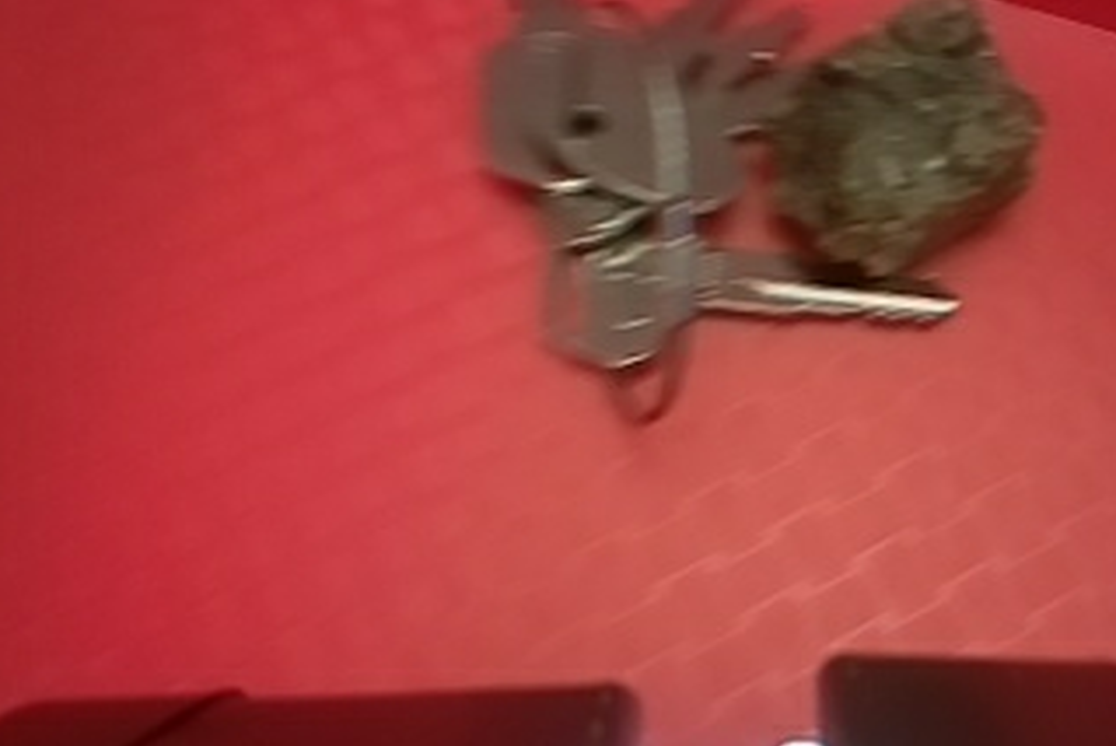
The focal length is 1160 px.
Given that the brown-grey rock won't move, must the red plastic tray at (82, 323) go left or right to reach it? Right
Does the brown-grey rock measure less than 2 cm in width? No
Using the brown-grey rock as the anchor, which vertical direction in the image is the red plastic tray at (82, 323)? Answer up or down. Down
